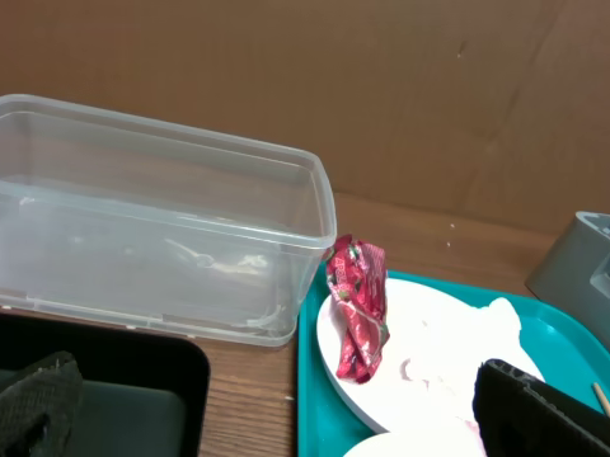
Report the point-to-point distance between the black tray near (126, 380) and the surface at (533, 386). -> approx. 250 mm
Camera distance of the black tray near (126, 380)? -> approx. 260 mm
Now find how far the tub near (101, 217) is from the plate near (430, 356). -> approx. 283 mm
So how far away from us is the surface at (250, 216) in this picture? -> approx. 468 mm
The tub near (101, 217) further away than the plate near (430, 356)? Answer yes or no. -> no
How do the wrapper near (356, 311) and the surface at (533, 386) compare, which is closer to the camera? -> the surface at (533, 386)
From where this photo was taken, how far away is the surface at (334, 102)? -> approx. 566 mm
